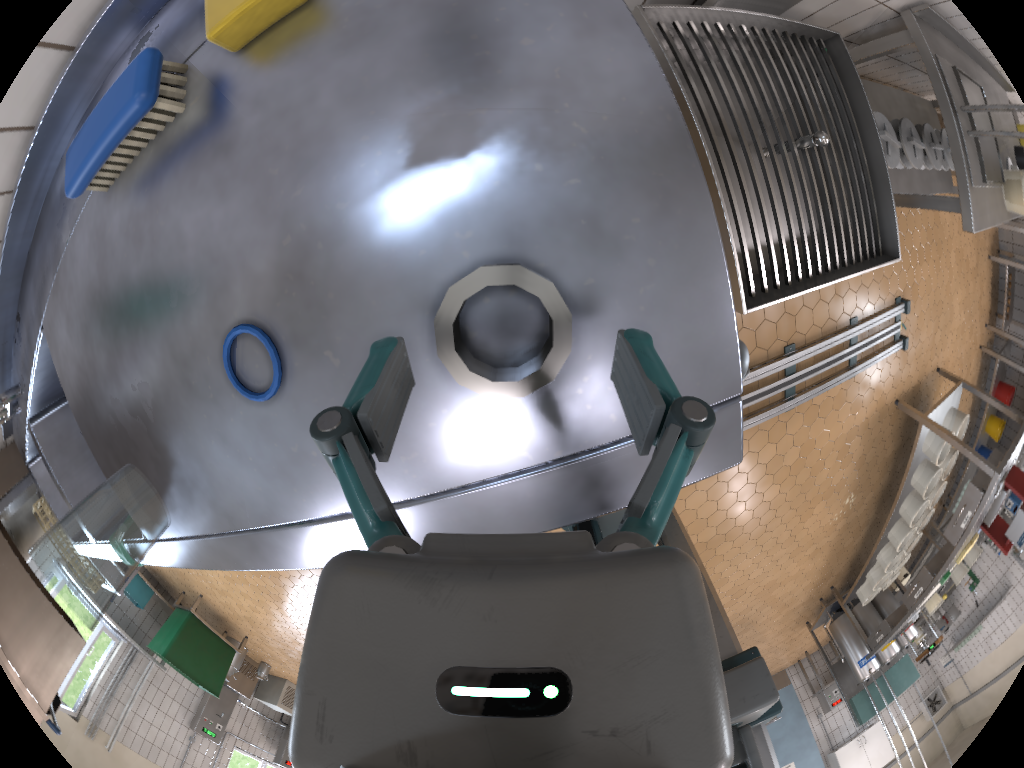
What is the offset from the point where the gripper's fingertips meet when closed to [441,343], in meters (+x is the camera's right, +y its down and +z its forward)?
(-0.033, -0.011, 0.027)

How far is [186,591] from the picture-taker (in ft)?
6.69

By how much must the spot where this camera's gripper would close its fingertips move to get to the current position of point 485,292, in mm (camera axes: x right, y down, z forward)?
(-13, -38, 37)

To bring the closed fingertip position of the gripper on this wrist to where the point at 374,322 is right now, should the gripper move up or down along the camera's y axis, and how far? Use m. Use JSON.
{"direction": "up", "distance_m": 0.026}

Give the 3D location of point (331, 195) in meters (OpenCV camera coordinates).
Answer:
(-0.096, -0.100, 0.152)

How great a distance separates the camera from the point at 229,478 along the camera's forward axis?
0.23 metres

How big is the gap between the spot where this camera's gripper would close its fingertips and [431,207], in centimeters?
9.1

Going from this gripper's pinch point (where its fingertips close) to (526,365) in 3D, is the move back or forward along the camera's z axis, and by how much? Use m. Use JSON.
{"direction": "forward", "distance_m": 0.046}

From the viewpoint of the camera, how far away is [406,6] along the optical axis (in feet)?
0.35

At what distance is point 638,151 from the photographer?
14.3 centimetres

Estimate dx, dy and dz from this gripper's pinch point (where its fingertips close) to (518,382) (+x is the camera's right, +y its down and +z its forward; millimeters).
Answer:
(3, 7, 34)

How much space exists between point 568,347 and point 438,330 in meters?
0.06

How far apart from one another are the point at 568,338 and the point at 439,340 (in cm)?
6.0

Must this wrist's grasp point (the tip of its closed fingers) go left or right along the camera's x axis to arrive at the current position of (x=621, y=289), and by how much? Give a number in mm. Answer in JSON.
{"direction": "right", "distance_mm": 57}

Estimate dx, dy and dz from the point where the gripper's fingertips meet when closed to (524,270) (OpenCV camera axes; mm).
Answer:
(6, -42, 14)

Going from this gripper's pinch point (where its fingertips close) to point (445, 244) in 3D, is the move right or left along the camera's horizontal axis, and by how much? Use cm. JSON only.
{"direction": "left", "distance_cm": 3.3}

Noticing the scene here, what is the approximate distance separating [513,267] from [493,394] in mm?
62

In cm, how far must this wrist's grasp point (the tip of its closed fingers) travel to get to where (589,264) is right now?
7.2

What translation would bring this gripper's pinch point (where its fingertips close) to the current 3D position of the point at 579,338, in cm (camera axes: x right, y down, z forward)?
(3.6, -1.6, 4.6)

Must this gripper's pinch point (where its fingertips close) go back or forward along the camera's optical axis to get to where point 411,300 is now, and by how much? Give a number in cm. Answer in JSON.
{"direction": "forward", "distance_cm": 3.8}
